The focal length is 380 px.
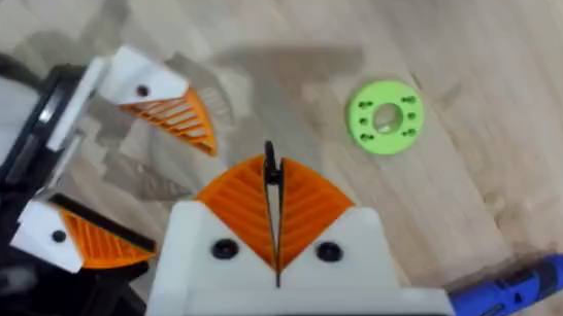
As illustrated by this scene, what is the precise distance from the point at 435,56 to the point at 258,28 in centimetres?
21.2

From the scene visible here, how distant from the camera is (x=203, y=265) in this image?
0.13m

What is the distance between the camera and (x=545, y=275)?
1.671 feet

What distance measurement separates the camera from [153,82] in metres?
0.26

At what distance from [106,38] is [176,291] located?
376mm

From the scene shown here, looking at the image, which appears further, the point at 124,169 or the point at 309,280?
the point at 124,169

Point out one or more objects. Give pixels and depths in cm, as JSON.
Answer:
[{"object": "green disc", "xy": [385, 116], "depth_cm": 46.2}]

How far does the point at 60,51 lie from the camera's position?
0.41 meters

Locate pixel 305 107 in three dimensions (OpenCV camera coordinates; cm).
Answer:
(2.9, -6.1, 45.2)

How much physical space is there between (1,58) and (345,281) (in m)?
0.46

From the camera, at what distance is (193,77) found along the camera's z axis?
17.00 inches

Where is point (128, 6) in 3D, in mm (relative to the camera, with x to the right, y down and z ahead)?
(-168, -167, 406)

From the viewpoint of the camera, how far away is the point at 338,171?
0.48m

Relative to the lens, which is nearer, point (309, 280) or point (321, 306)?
point (321, 306)

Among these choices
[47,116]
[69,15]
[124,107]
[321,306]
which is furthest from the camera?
[69,15]

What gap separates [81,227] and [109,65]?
125 millimetres

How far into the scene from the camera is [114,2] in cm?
40.4

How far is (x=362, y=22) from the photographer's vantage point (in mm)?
434
